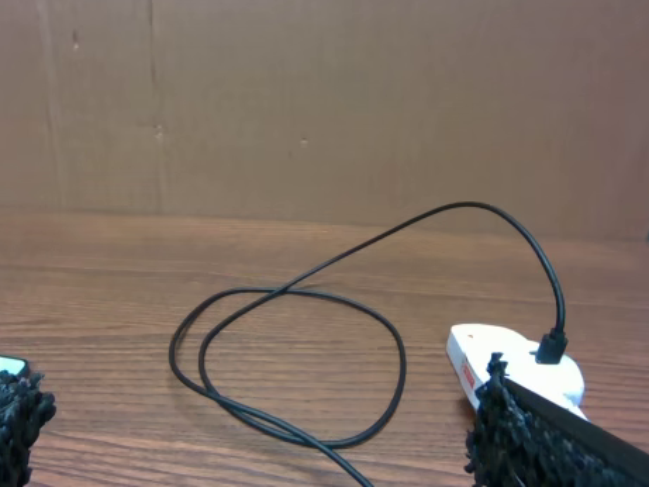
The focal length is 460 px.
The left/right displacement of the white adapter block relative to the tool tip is eighteen centimetres to the right.
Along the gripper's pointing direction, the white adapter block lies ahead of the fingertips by fifteen centimetres.
